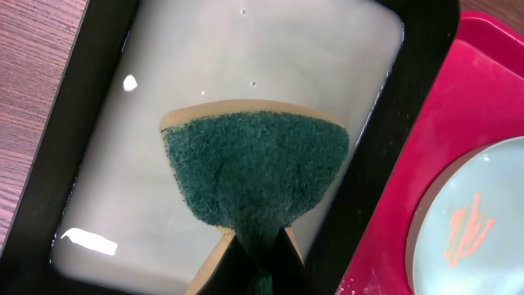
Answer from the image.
Looking at the gripper, is the red tray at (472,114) off to its left or its right?
Answer:
I'm going with right.
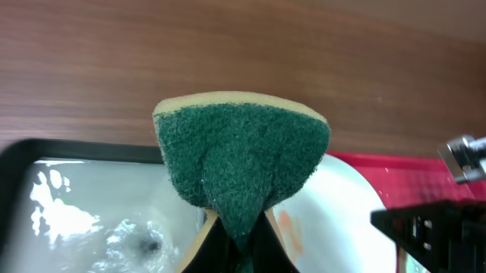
Looking at the gripper, is the white plate at (335,243) off to its left or its right?
Answer:
I'm going with right.
